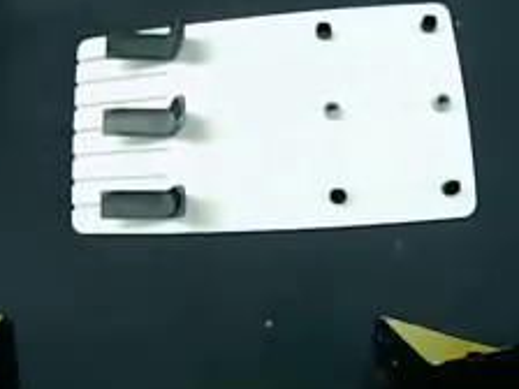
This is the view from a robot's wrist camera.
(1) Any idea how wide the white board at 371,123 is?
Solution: Around 15.9 cm
